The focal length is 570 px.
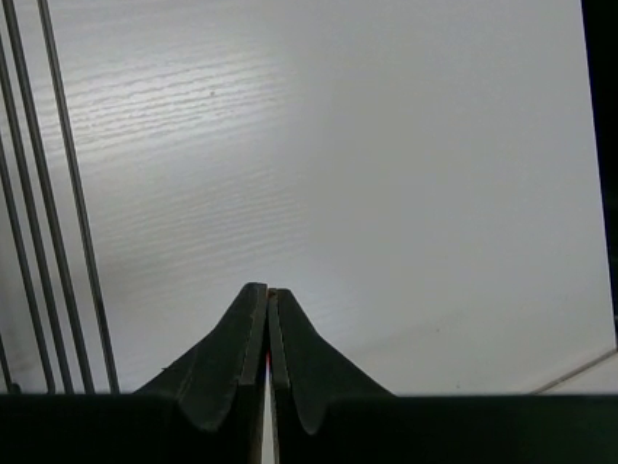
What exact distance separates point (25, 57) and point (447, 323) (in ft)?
0.970

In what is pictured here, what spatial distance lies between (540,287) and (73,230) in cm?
32.4

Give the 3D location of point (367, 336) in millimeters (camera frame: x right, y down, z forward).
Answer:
(35, 64, 359)

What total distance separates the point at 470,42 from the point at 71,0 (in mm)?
246

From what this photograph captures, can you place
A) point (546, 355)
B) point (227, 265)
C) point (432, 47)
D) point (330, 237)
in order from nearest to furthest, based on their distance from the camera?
point (227, 265)
point (330, 237)
point (432, 47)
point (546, 355)

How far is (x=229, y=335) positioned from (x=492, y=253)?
0.328m

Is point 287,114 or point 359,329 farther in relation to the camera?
point 359,329

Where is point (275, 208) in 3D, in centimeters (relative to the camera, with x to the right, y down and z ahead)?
(-1.9, -1.3, 32.1)

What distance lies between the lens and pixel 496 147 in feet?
1.293

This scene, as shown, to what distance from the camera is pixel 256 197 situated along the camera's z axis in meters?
0.315

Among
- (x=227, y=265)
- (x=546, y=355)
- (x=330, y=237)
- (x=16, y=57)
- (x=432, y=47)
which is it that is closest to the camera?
(x=16, y=57)

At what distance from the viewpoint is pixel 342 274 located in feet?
1.135

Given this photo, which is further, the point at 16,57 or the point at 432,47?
the point at 432,47

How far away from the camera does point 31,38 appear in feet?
0.831

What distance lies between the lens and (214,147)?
0.301 meters

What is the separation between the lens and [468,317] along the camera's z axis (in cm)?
39.6

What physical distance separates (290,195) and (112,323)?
118 mm

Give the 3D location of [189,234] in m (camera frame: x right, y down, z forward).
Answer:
(-0.063, 0.001, 0.299)

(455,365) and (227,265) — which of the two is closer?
(227,265)

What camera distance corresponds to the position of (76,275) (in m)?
0.273

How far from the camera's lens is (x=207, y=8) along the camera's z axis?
0.956ft

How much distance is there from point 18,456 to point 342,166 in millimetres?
314

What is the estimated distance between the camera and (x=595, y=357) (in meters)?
0.461
